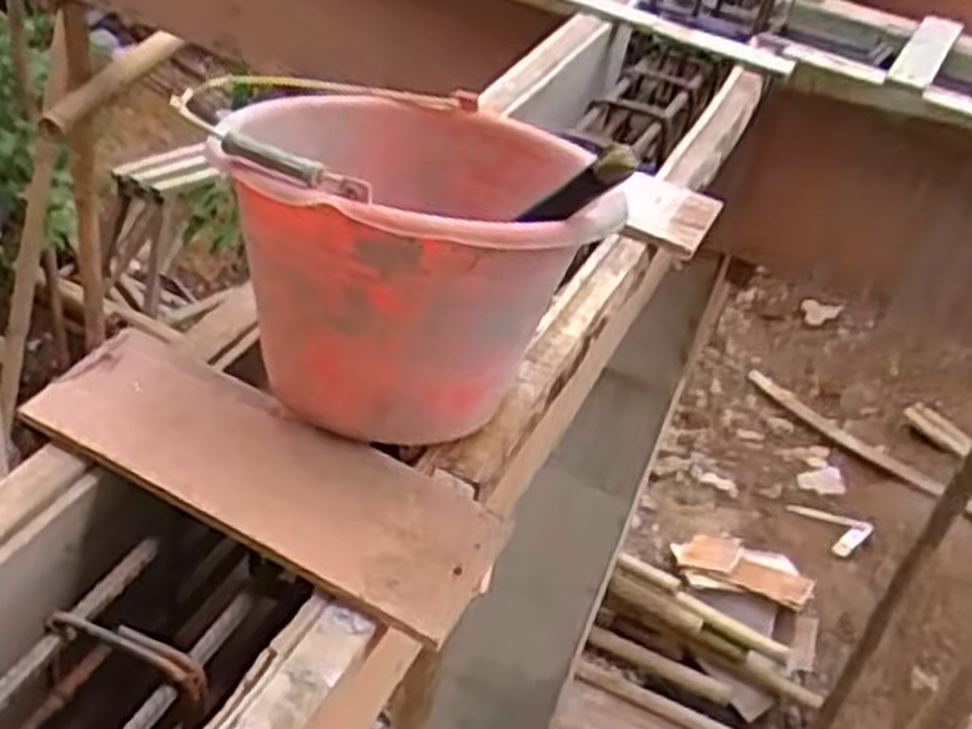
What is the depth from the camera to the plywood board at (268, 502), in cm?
77.0
